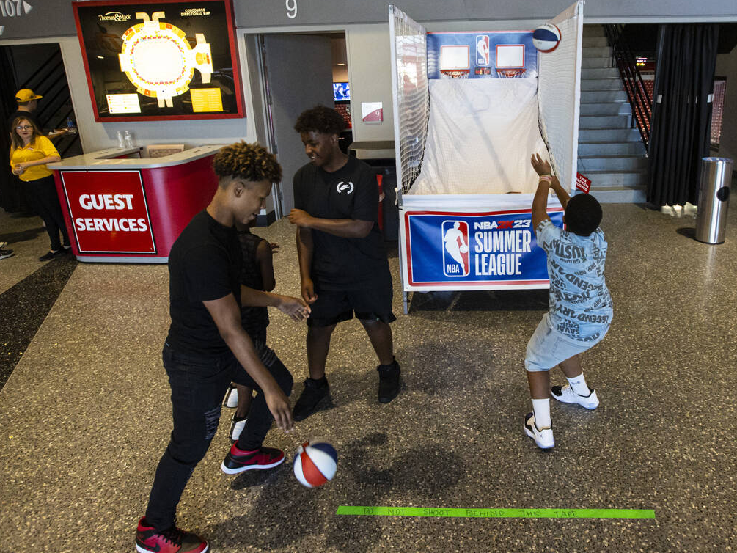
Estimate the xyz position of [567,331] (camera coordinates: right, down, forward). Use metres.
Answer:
(0.86, 0.23, 2.43)

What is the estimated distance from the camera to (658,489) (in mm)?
2346

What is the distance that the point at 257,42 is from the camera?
640 centimetres

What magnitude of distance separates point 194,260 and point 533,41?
10.9 ft

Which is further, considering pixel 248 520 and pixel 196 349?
pixel 248 520

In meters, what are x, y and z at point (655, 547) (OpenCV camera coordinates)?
(1.05, 0.99, 2.07)

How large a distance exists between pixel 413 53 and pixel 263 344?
2.65m

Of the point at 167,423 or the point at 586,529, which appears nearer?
the point at 586,529

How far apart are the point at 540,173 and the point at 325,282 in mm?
1173

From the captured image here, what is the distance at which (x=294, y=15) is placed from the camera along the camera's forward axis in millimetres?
5967

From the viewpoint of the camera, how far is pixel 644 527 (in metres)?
2.16

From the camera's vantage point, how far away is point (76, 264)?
569 cm

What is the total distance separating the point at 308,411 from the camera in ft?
9.74

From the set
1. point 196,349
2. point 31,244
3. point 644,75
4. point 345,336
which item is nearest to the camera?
point 196,349

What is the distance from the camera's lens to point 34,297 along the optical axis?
482 centimetres

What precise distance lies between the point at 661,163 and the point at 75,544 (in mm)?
6815

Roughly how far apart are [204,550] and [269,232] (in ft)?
15.8

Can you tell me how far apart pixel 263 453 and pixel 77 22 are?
5.75 m

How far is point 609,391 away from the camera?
3.07m

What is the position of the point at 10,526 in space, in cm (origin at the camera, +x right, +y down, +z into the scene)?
(-146, 102, 230)

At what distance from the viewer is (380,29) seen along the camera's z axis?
5.97 m

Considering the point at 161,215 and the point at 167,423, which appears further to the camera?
the point at 161,215

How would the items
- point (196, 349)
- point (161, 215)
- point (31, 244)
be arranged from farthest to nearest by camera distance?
point (31, 244) → point (161, 215) → point (196, 349)
